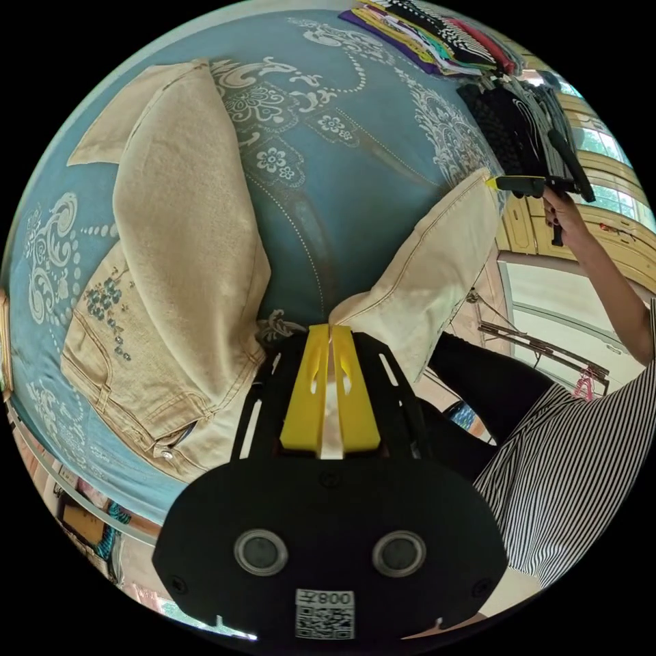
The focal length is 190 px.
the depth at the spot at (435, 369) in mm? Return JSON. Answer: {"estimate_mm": 493}
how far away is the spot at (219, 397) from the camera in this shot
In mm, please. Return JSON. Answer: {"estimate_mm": 221}
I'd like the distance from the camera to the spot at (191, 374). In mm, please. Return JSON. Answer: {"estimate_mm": 193}
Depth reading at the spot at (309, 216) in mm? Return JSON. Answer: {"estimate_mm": 262}
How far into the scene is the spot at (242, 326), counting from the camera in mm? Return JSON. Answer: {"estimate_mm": 231}
